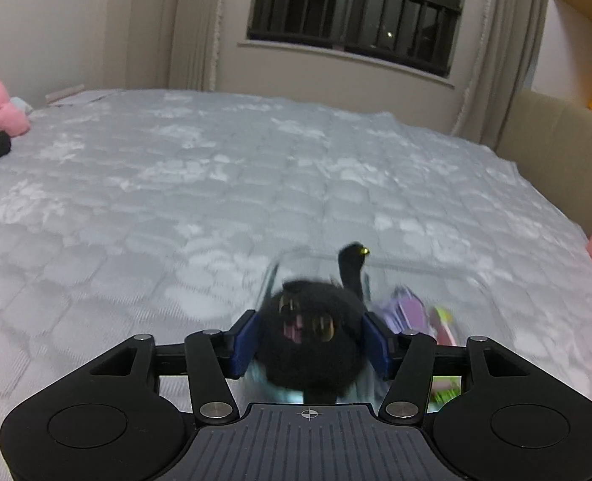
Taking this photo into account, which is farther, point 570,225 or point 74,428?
point 570,225

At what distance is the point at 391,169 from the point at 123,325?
562 mm

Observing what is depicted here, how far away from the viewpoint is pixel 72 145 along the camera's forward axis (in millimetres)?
552

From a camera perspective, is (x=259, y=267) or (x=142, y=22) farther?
(x=142, y=22)

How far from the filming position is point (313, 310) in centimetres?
14.4

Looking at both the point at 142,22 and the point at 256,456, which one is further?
the point at 142,22

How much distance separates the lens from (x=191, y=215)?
1.243 ft

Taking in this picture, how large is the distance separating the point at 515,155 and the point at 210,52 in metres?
1.828

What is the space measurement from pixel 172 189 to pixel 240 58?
70.77 inches

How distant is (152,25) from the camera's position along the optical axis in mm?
1446

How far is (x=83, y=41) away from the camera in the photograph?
1.004 meters

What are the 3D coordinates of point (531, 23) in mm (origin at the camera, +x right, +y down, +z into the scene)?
(1487, -1401, 1218)

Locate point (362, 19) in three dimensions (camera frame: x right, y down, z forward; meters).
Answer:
(0.418, -1.457, 1.674)

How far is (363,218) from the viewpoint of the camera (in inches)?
16.85

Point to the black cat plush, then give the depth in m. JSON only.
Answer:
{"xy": [310, 343], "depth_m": 0.131}

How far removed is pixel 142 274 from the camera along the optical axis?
0.918ft

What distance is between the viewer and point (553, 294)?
1.093ft

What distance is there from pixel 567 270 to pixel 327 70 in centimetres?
184.1
